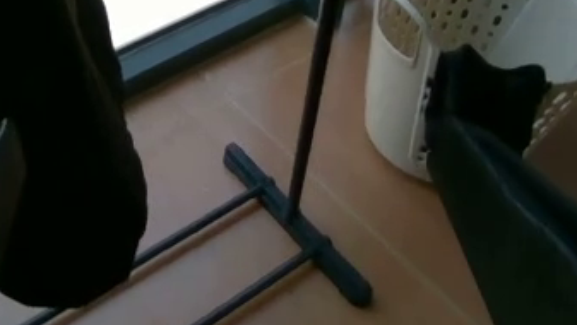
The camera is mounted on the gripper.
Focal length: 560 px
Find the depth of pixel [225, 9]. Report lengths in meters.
About 1.395 m.

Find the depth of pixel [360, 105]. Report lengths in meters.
About 1.316 m.

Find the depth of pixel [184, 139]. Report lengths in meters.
About 1.198 m.

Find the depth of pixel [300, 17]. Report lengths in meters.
About 1.489 m.

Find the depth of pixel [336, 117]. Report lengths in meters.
About 1.286 m.

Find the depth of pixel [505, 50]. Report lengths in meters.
About 1.252 m.

